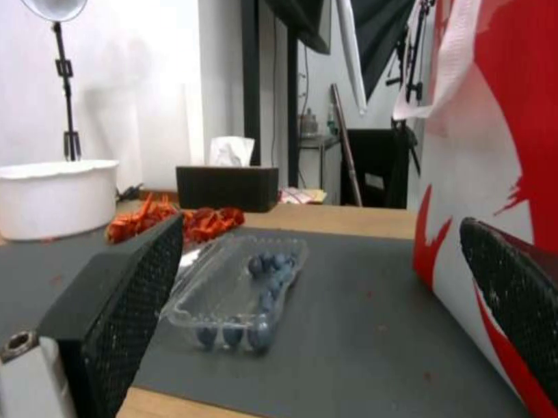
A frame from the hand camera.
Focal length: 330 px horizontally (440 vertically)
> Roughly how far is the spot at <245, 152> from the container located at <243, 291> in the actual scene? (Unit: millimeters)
435 mm
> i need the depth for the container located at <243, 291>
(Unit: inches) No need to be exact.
16 in
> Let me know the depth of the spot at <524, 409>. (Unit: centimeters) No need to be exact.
23 cm
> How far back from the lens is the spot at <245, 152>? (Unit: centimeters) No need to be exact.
81 cm
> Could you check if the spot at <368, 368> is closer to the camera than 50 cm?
yep
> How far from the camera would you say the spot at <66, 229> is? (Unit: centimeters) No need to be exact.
61 cm
